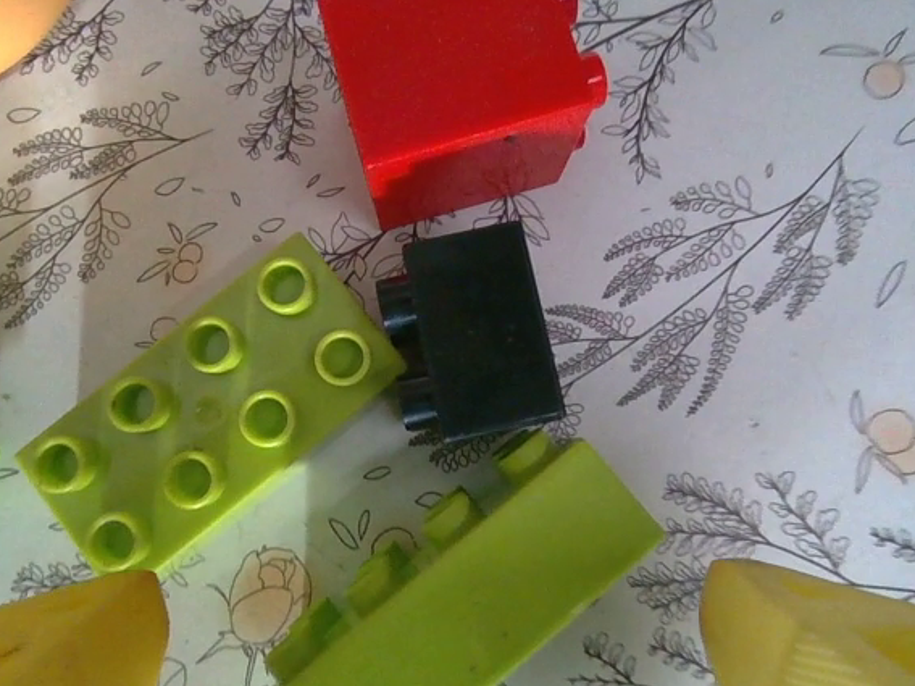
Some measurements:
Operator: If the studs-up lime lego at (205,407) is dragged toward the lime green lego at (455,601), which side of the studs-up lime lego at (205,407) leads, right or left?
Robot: right
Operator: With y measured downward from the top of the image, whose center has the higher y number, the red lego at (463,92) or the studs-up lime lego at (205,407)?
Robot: the studs-up lime lego
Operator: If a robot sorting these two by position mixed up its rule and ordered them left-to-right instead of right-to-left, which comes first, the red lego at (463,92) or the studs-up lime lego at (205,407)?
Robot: the studs-up lime lego
